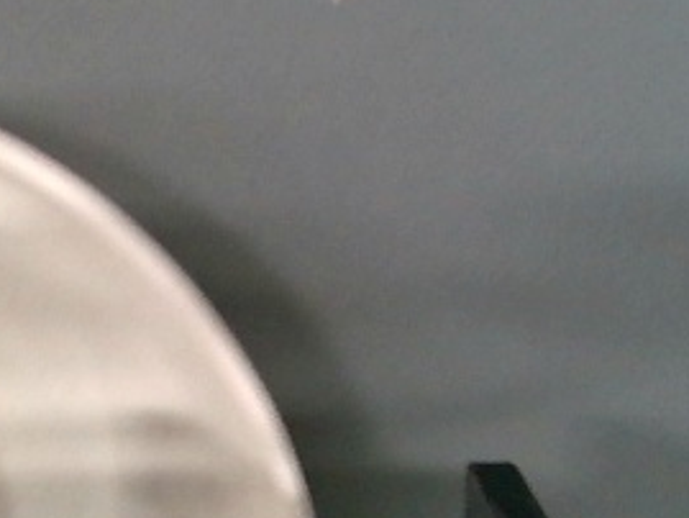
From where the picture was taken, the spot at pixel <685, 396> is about 20 centimetres away.
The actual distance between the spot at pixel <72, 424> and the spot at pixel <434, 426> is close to 7 centimetres.
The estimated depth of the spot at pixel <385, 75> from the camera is 19 centimetres.
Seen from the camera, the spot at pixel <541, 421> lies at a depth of 20 centimetres.
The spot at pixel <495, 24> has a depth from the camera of 18 centimetres.
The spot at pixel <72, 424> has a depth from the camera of 21 centimetres.
